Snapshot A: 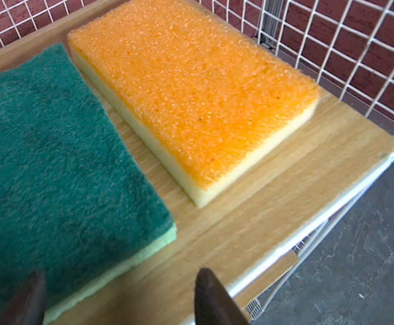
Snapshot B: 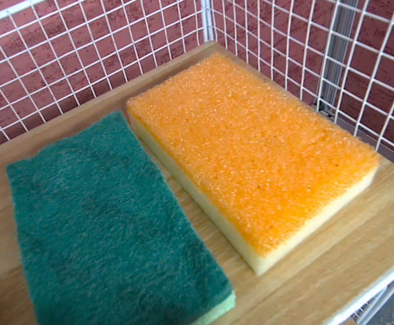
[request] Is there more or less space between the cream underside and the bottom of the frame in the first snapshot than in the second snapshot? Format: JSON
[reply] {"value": "more"}
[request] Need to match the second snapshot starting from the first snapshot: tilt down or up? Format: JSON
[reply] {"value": "up"}
